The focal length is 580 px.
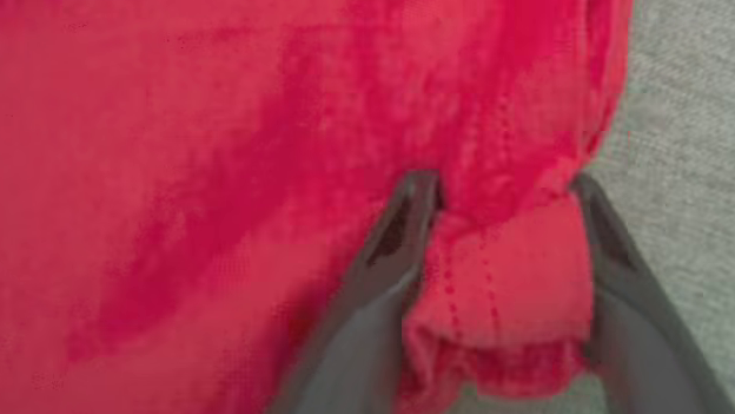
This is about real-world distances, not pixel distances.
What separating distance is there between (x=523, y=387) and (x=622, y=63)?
2.21 inches

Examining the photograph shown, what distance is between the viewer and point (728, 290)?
0.089 metres

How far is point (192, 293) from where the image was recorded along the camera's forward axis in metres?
0.104

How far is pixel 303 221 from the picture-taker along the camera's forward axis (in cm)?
10.3

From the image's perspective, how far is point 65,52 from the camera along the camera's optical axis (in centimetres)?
10.9

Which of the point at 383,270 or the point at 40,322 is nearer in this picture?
the point at 383,270

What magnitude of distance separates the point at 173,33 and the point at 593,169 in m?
0.077

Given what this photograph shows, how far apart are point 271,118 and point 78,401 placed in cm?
5.3

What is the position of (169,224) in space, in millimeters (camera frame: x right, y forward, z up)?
(-32, 105, -3)

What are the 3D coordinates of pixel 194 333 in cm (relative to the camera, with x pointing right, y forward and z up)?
(-2.7, 10.2, -2.0)

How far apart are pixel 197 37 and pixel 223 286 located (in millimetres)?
43

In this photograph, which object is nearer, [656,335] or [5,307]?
[656,335]

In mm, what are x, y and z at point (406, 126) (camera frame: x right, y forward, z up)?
(7, 102, 14)

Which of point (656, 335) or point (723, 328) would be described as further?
point (723, 328)

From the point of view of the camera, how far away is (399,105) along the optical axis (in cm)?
10.2

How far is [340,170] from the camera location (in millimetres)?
103

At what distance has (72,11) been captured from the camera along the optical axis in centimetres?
11.0

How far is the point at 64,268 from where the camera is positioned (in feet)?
0.349

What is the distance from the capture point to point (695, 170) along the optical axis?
0.091 metres

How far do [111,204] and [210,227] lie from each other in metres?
0.017

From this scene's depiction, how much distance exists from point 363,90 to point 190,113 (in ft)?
0.097
